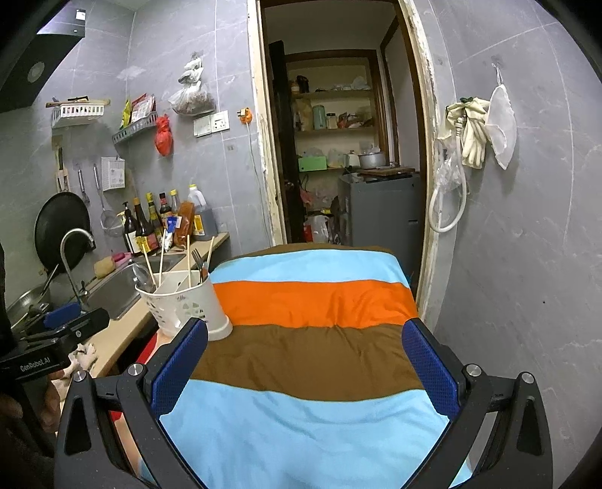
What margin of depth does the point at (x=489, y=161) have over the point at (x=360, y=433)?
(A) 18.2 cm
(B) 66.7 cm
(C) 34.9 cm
C
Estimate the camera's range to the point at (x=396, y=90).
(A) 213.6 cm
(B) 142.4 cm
B
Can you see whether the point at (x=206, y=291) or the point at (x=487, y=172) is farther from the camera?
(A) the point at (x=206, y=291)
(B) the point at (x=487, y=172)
B
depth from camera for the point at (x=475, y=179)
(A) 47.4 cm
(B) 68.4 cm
B
